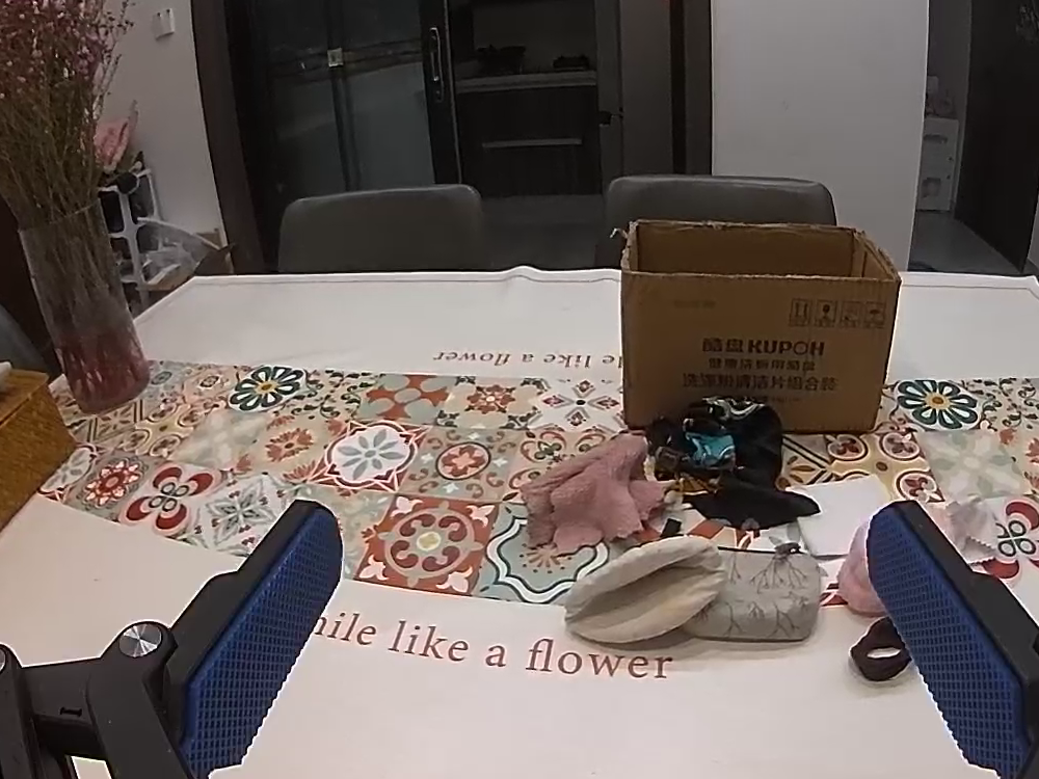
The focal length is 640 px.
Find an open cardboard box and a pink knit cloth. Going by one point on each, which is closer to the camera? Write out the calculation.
Open cardboard box: pixel (763, 325), depth: about 50.8 cm
Pink knit cloth: pixel (591, 502), depth: about 45.4 cm
Comparison: 45.4 < 50.8
Closer to the camera: pink knit cloth
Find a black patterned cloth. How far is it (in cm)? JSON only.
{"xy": [716, 439], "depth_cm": 48.9}
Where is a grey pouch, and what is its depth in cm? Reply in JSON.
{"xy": [757, 600], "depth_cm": 36.3}
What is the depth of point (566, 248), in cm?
301.2
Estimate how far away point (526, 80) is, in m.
3.421
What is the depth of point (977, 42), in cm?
303.5
